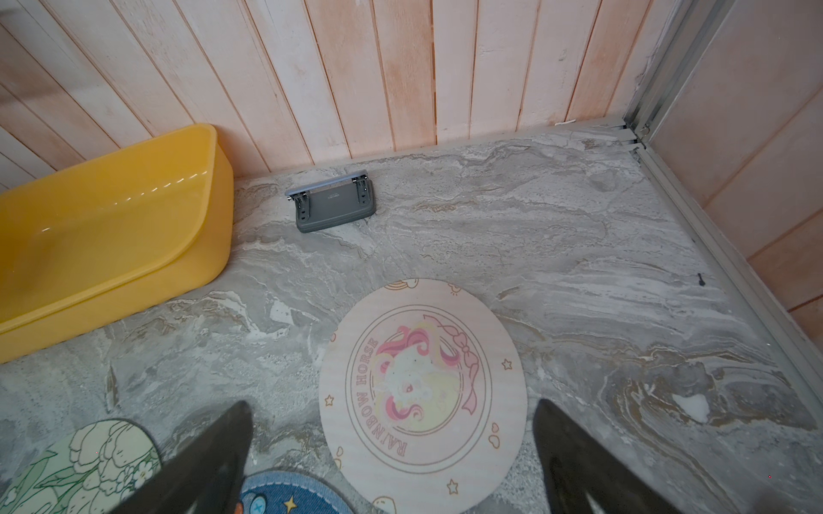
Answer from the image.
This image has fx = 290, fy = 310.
Question: Say left or right: where is the rainbow-horse coaster at (423, 391) relative to the gripper in the picture?
Answer: right

Question: Looking across the image horizontally, which side of the grey hole punch are the gripper fingers on?
Answer: right

Question: Thinking about the rainbow-horse coaster at (423, 391), would the grey hole punch need to go farther away from the camera or closer to the camera to end up in the same spot?
Answer: closer

Question: In this photo, would you say the rainbow-horse coaster at (423, 391) is down or up from the grey hole punch?
Answer: down

